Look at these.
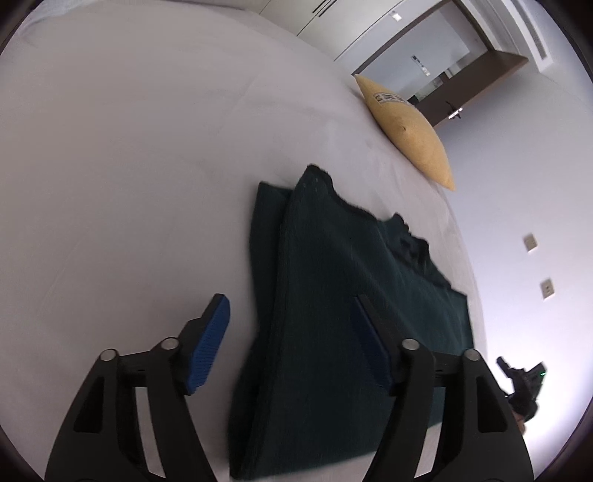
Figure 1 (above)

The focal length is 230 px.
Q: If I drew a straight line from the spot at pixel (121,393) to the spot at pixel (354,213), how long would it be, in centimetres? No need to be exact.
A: 25
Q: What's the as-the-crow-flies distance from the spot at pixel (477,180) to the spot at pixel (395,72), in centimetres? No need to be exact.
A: 259
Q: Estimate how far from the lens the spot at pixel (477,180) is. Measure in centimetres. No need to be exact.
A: 151
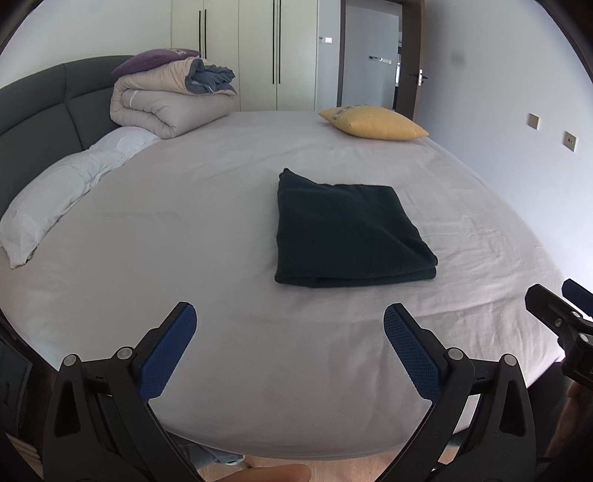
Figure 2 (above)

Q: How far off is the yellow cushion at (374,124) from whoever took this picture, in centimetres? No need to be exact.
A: 79
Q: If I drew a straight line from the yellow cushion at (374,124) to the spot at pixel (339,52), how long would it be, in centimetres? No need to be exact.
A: 259
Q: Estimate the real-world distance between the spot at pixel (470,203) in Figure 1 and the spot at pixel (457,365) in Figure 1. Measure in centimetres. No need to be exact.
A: 216
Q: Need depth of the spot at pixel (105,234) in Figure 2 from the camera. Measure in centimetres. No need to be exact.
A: 37
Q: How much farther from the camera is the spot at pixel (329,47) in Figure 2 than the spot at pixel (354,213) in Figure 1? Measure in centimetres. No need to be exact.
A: 186
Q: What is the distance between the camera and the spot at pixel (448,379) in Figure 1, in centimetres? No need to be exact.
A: 6
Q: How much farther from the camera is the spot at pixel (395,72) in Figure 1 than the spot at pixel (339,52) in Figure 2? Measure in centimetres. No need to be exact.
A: 49
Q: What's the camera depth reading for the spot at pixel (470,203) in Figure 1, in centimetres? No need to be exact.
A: 155
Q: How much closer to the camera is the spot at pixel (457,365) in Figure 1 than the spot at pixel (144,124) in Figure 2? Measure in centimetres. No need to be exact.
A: 76
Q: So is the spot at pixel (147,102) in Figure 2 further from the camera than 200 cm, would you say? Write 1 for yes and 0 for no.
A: 0
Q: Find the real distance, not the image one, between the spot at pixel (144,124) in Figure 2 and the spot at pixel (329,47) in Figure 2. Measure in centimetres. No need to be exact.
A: 259
